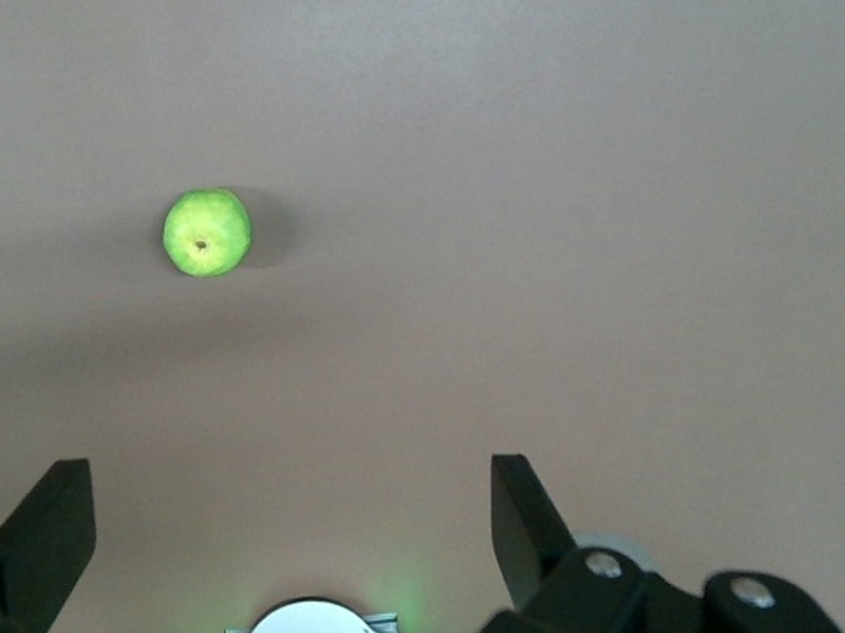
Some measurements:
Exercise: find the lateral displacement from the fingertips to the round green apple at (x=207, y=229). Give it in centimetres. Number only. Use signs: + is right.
-9.7
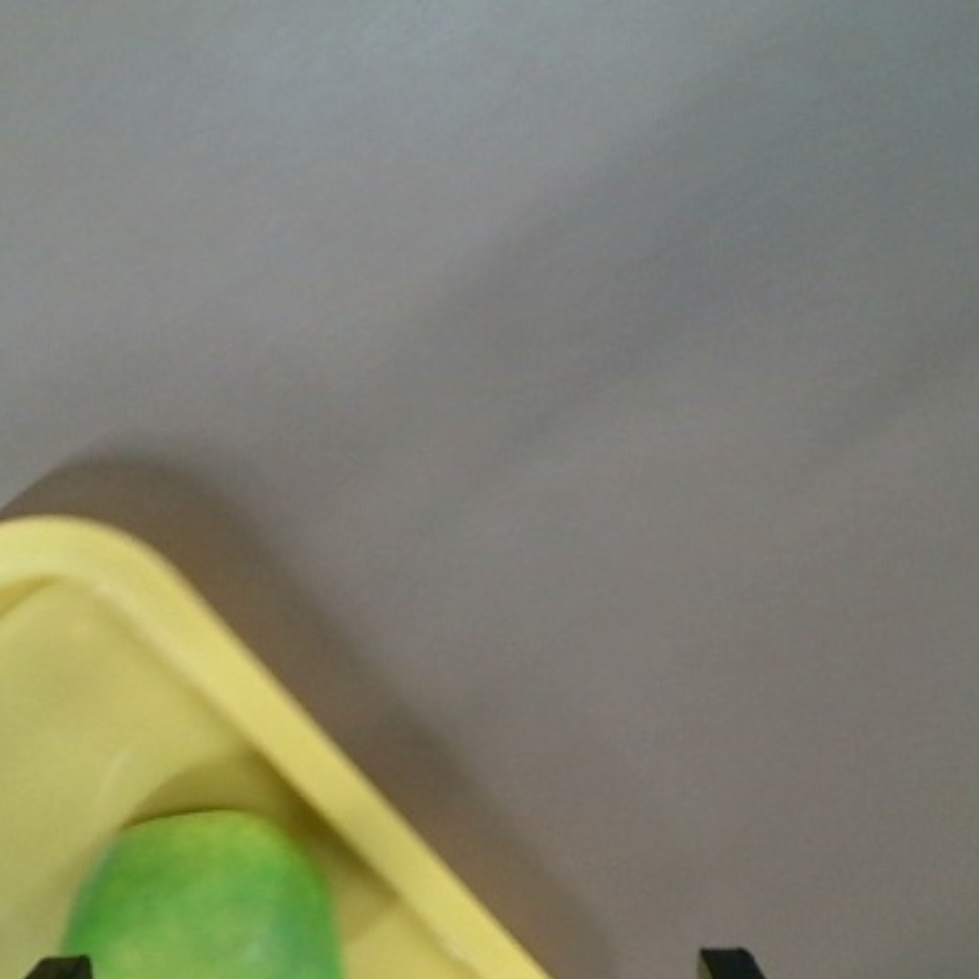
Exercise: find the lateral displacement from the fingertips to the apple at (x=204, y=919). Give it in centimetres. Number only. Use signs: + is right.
-5.3
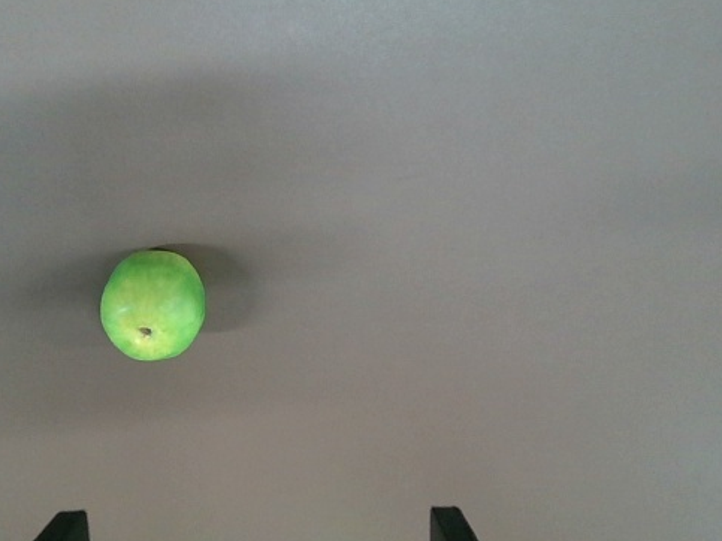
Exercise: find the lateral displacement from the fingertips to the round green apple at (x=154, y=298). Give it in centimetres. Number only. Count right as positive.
-8.9
